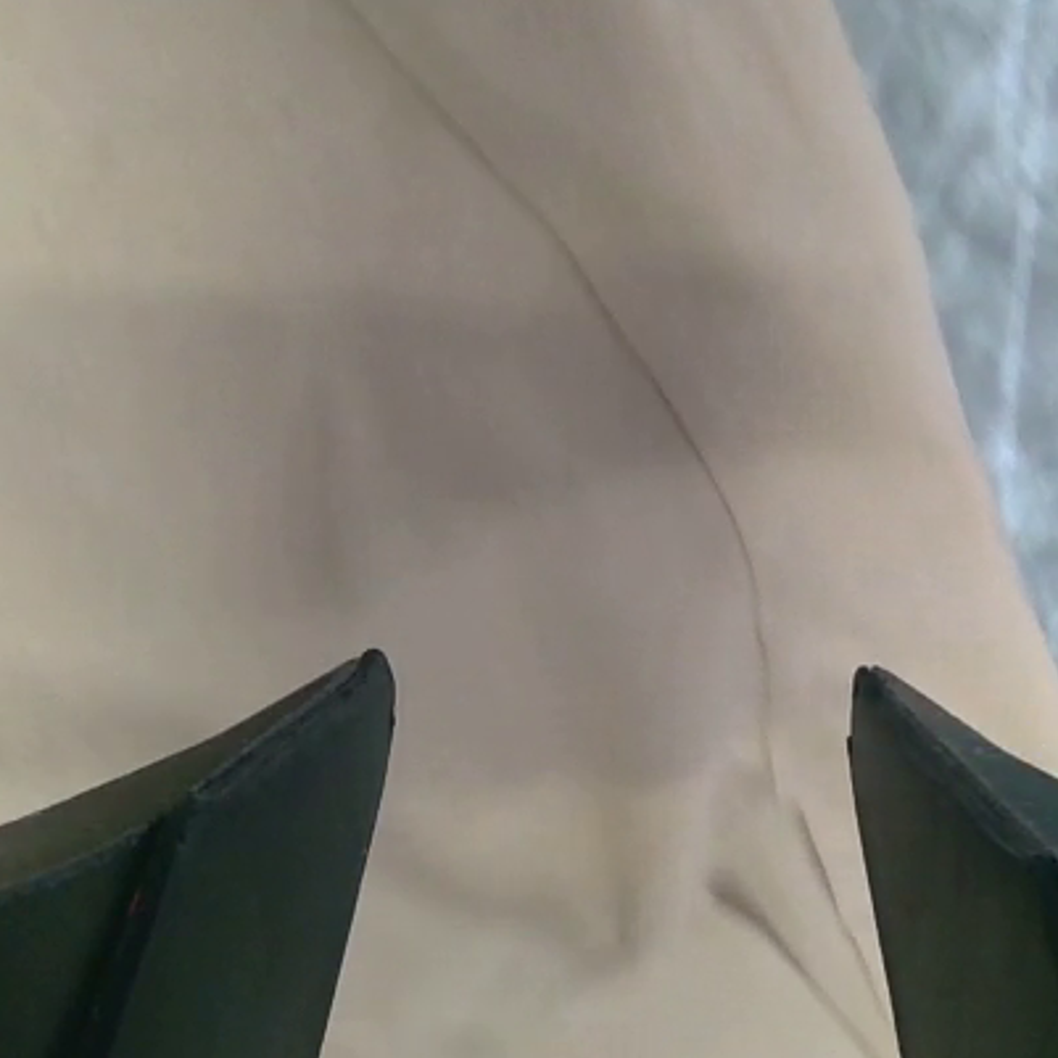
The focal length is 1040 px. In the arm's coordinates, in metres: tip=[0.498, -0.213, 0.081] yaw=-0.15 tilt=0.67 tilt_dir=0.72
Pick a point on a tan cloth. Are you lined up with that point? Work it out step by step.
Tan cloth: pixel (312, 291)
Going straight down, the gripper lands at: (485, 545)
Gap right in the image ≈ -0.028 m
Gap up in the image ≈ 0.049 m
Image right, in the arm's axes = (cos(yaw), sin(yaw)) = (cos(-0.15), sin(-0.15)) = (0.989, -0.149)
Image up, in the arm's axes = (-sin(yaw), cos(yaw)) = (0.149, 0.989)
Move = gap right × image right + gap up × image up = -0.028 × (0.989, -0.149) + 0.049 × (0.149, 0.989) = (-0.020, 0.053) m
Goal = tip + move = (0.498, -0.213) + (-0.020, 0.053) = (0.478, -0.160) m
Length of the move = √((-0.020)² + 0.053²) = 0.057 m
Lined up (within 0.02 m)? 0.057 ≥ 0.02, so no
